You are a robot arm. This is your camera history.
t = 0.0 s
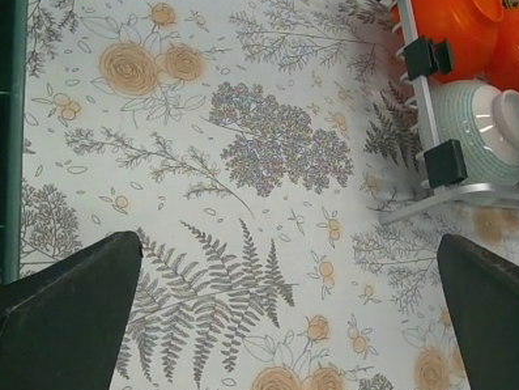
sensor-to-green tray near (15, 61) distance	226 millimetres
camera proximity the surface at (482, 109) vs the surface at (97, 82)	the surface at (97, 82)
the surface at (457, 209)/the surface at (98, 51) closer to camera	the surface at (98, 51)
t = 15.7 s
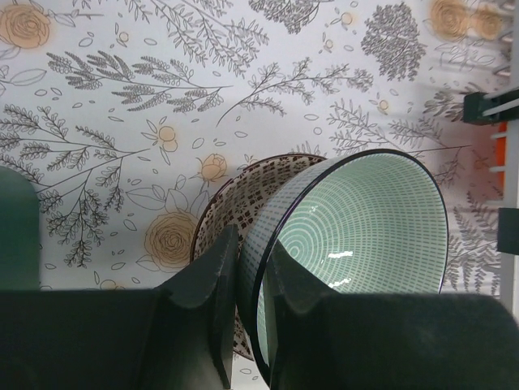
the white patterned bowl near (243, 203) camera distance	184 millimetres
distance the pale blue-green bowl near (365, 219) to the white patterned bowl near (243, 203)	68 millimetres
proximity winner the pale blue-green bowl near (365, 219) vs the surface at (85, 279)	the pale blue-green bowl near (365, 219)
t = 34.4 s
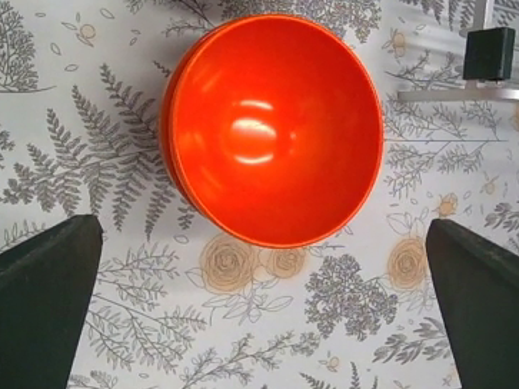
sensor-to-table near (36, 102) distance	290 millimetres
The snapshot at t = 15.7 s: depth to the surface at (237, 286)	122 millimetres
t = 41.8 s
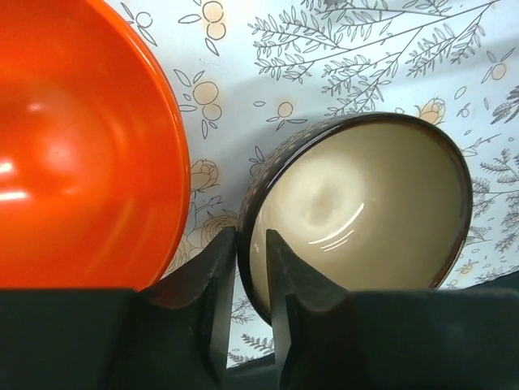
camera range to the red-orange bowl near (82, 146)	157 millimetres
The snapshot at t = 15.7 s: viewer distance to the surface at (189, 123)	216 millimetres
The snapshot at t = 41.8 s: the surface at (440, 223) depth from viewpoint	155 millimetres
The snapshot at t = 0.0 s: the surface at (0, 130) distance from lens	230 millimetres
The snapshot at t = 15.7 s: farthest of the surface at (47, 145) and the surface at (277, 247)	the surface at (47, 145)
